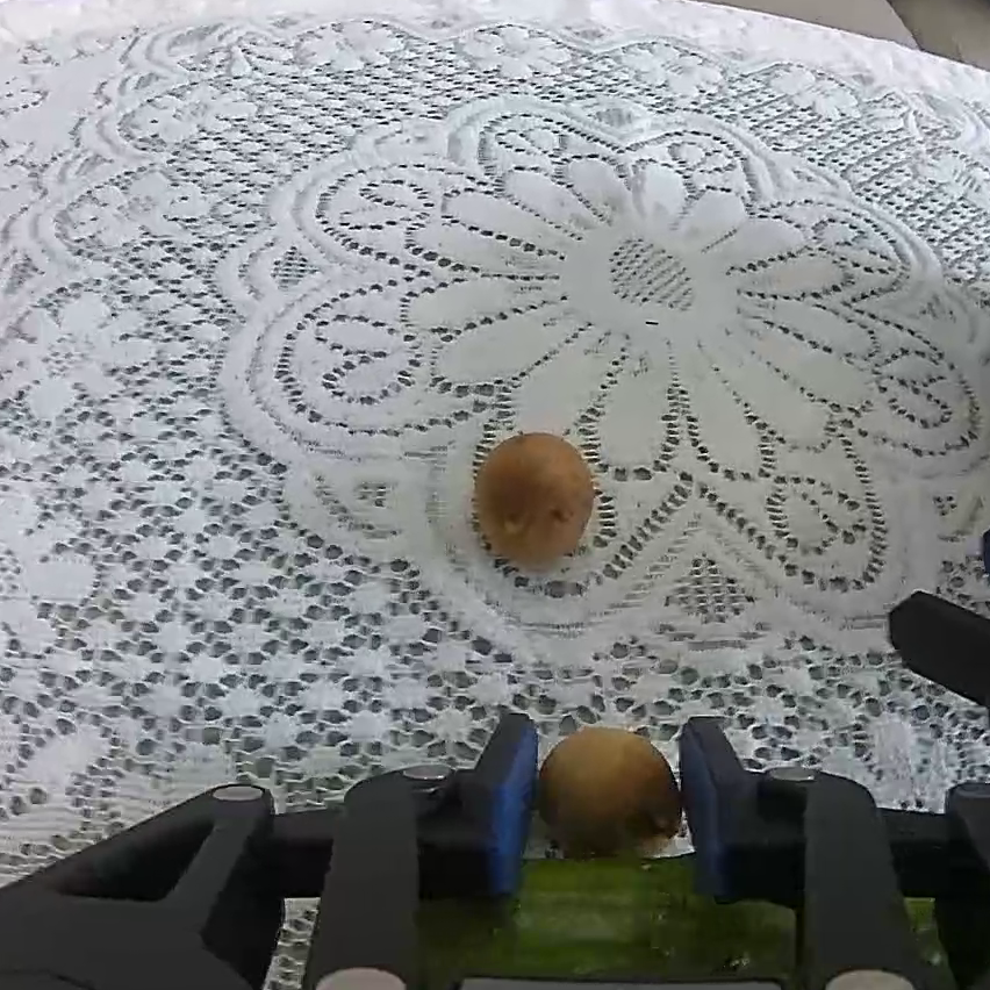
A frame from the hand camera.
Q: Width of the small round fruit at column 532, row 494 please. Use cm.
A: 2.6
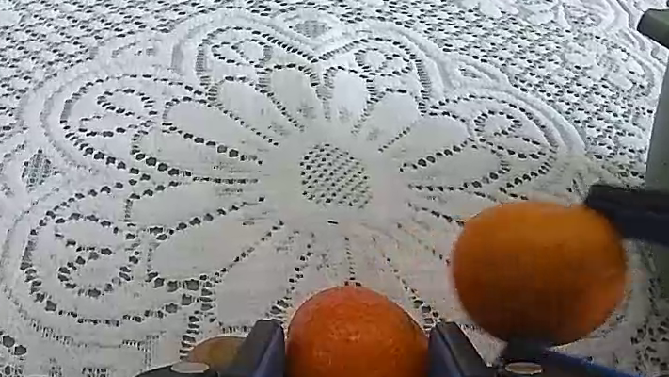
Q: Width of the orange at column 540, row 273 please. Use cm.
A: 4.3
